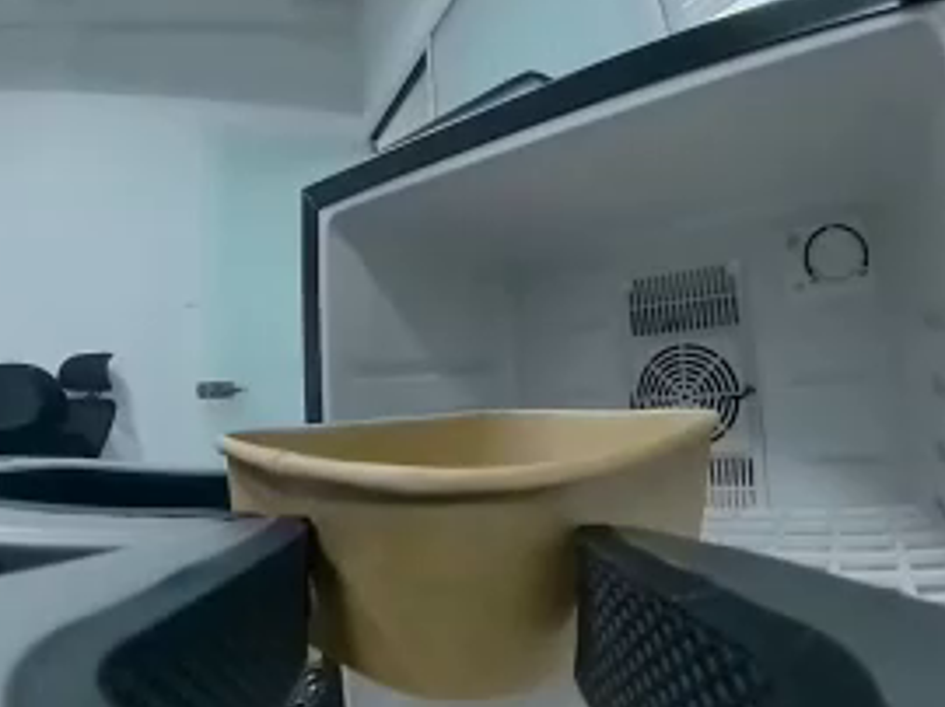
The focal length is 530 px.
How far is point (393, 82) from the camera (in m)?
2.34
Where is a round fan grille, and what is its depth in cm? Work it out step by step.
Pixel: (684, 372)
Endpoints: (646, 366), (740, 404)
Size in the image = √((740 − 646)² + (404 − 366)²) = 101 px
Actual size ≈ 7.8 cm
Distance from the camera = focal length × actual size ÷ size in the image = 530 × 7.8 ÷ 101 = 40.9 cm
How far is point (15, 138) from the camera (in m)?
2.05
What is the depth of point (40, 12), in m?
2.18
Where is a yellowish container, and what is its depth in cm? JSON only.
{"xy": [442, 519], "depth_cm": 8.8}
